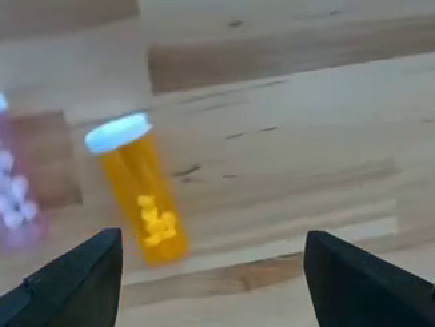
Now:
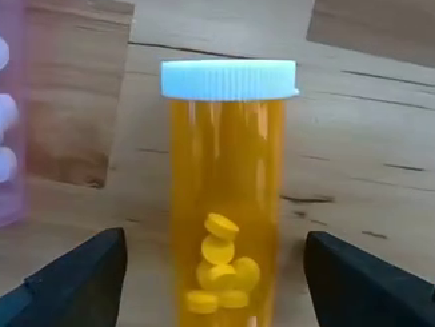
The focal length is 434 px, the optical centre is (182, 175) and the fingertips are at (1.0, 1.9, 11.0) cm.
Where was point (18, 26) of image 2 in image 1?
[13, 140]
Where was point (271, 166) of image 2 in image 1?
[154, 165]
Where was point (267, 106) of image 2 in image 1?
[140, 139]
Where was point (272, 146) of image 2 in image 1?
[151, 156]
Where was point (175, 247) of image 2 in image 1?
[126, 219]
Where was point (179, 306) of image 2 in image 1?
[141, 246]
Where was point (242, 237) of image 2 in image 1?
[158, 202]
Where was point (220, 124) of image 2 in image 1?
[122, 157]
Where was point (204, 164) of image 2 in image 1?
[123, 175]
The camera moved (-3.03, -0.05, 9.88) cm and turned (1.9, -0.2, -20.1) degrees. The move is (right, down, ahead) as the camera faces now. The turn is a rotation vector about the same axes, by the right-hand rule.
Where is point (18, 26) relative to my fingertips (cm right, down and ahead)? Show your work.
In image 1: (13, 140)
Lens distortion: small
Corrected for the turn = (13, 140) rotated by (-1.9, 0.2, 20.1) degrees = (35, 99)
Shift in y = 99 − 26 = 73 px
Pixels from centre = 99 − 175 = -76 px
Depth = (focal length × move down − pixels from centre × move ahead) / shift = (434 × (-0.05) − (-76) × 9.88) / 73 = (-21.7 − (-750.88)) / 73 = 729.18 / 73 = 10.0 cm
Right of the camera = (x − centre x) × depth / focal length = (18 − 182) × 10.0 / 434 = -3.8 cm
Down from the camera = (y − centre y) × depth / focal length = (26 − 175) × 10.0 / 434 = -3.4 cm
From the fingertips = (right, down, depth) − fingertips = (-3.8, -3.4, 10.0) − (1.0, 1.9, 11.0) = (-4.8, -5.3, -1.0) cm
Between the fingers? no
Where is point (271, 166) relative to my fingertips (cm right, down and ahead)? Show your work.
In image 1: (154, 165)
Lens distortion: small
Corrected for the turn = (154, 165) rotated by (-1.9, 0.2, 20.1) degrees = (158, 170)
Shift in x = 158 − 271 = -113 px
Pixels from centre = 158 − 182 = -24 px
Depth = (focal length × move right − pixels from centre × move ahead) / shift = (434 × (-3.03) − (-24) × 9.88) / (-113) = (-1315.02 − (-237.12)) / (-113) = -1077.9 / (-113) = 9.5 cm
Right of the camera = (x − centre x) × depth / focal length = (271 − 182) × 9.5 / 434 = 1.9 cm
Down from the camera = (y − centre y) × depth / focal length = (166 − 175) × 9.5 / 434 = -0.2 cm
From the fingertips = (right, down, depth) − fingertips = (1.9, -0.2, 9.5) − (1.0, 1.9, 11.0) = (0.9, -2.1, -1.5) cm
Between the fingers? no
